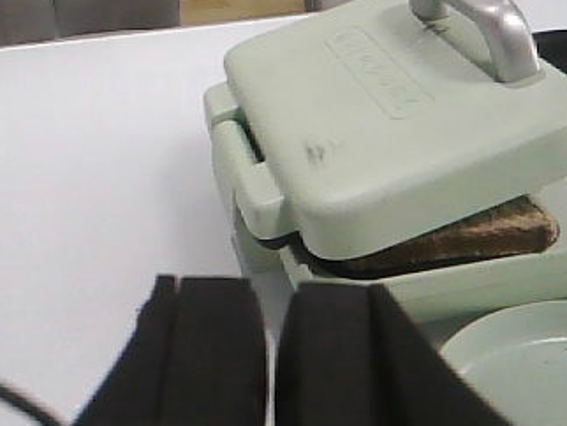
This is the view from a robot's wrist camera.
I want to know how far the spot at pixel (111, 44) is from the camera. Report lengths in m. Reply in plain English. Looking through the camera, the spot at pixel (111, 44) is about 0.899 meters away.
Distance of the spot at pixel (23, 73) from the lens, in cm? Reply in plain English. The camera sees the spot at pixel (23, 73) at a depth of 83.6 centimeters.
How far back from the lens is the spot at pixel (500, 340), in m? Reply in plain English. From the viewpoint of this photo, the spot at pixel (500, 340) is 0.471 meters away.
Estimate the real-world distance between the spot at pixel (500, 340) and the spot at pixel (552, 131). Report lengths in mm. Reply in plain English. Going straight from the spot at pixel (500, 340) to the spot at pixel (552, 131) covers 118 millimeters.
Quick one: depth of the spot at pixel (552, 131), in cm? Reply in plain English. From where the picture was taken, the spot at pixel (552, 131) is about 42.6 centimeters away.
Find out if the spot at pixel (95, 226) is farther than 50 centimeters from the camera Yes
